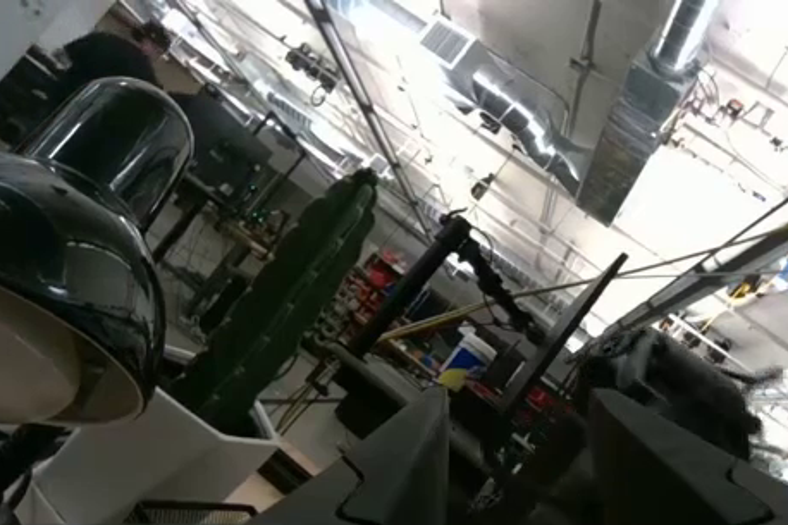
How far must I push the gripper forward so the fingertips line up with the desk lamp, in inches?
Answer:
Still 2.7 inches.
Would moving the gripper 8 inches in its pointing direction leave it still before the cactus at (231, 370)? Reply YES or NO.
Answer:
YES.
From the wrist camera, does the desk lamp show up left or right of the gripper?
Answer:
My answer: left.
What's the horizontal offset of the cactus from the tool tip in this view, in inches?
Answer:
Something like 7.8 inches left.
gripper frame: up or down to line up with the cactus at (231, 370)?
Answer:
You'd move down.
